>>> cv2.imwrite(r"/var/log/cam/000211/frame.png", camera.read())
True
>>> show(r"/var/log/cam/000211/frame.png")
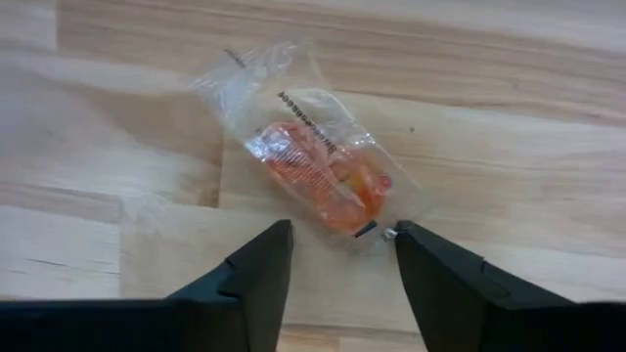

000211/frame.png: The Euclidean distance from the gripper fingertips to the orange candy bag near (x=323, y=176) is 2.2cm.
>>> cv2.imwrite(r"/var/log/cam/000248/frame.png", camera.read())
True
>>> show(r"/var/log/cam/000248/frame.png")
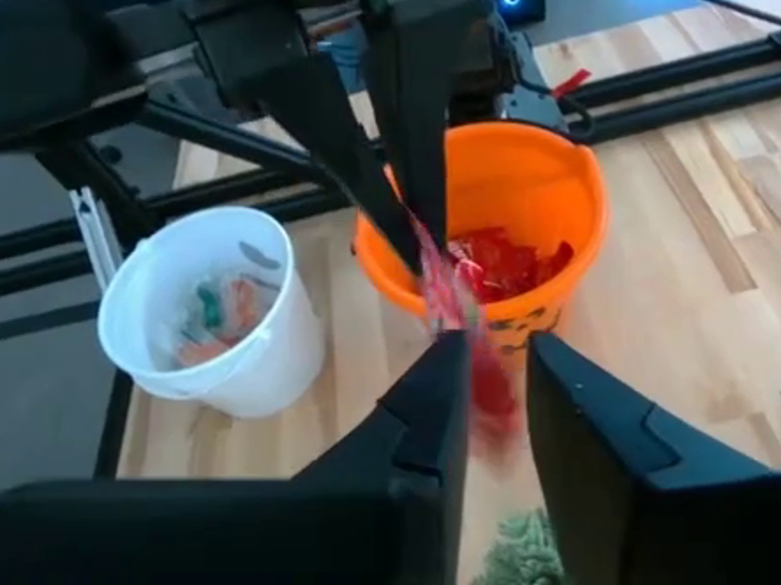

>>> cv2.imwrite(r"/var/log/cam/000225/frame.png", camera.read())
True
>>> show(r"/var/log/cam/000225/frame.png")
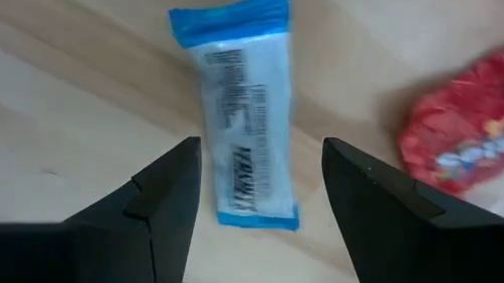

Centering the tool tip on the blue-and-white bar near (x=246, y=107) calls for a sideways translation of 0.8cm left.
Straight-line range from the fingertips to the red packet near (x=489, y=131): 9.1cm.
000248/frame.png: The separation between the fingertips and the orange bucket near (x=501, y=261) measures 33.4cm.
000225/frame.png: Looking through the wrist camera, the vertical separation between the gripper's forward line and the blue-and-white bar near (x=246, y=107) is 1.8cm up.
